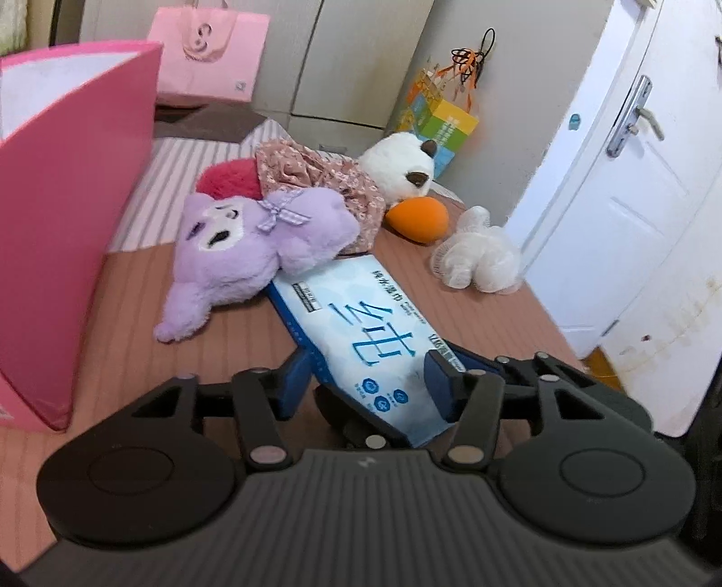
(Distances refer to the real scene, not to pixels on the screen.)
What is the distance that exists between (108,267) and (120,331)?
52 mm

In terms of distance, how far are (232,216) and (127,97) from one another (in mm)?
117

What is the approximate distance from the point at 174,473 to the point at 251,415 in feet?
0.091

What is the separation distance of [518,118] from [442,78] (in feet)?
0.821

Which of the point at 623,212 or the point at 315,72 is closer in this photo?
the point at 623,212

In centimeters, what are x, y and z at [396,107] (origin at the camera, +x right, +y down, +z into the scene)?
(11.2, -59.1, 105.7)

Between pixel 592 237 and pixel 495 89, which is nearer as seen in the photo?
pixel 495 89

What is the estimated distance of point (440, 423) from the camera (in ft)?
0.484

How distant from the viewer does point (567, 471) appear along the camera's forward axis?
0.049 m

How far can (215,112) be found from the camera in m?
0.440

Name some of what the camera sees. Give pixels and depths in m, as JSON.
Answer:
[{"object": "lilac plush toy", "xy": [253, 249], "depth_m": 0.158}, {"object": "ribbed brown tabletop", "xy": [135, 325], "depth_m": 0.143}]

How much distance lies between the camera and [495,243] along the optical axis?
250mm

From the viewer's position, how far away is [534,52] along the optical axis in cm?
53.5

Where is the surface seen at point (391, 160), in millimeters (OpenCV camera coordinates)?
(23, -103, 280)

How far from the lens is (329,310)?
6.87 inches

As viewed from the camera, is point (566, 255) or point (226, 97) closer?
point (226, 97)

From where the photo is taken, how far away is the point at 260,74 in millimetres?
817

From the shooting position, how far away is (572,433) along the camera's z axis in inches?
2.37
